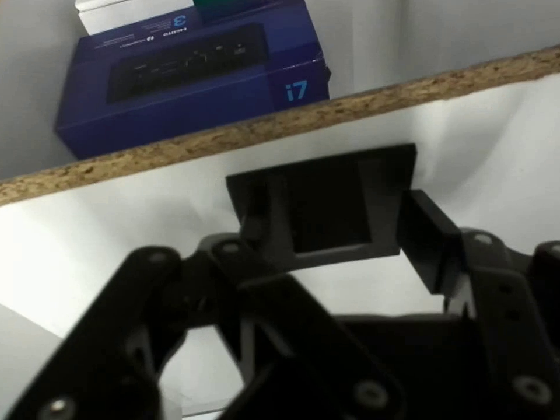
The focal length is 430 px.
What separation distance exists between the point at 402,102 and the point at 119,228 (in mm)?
112

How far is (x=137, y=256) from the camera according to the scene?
113 mm

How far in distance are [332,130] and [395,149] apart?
0.024 m

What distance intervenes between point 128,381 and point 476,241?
0.093 meters

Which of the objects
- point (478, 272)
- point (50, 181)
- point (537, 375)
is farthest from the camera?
point (50, 181)

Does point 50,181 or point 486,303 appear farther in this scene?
point 50,181

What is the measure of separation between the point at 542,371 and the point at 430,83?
9.1 cm

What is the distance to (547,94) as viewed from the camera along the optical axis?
139mm

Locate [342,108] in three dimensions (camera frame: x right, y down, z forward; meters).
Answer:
(0.020, -0.033, 0.138)

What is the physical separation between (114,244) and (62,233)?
1.9 centimetres

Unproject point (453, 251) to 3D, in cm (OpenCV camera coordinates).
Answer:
(4.9, 1.2, 12.3)

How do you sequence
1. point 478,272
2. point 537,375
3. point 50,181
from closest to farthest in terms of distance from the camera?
point 537,375 → point 478,272 → point 50,181

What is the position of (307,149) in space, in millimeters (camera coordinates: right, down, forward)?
(9, -20, 144)

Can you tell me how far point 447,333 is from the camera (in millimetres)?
94

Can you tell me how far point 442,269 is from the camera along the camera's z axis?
127mm

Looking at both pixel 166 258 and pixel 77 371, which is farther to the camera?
pixel 166 258

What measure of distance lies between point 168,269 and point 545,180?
0.147m

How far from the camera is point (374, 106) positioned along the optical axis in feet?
0.449

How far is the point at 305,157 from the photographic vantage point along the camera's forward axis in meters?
0.147

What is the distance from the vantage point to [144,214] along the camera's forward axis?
159mm

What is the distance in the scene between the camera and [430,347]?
90mm

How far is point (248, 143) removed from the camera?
140 millimetres

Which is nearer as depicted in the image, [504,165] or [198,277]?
[198,277]
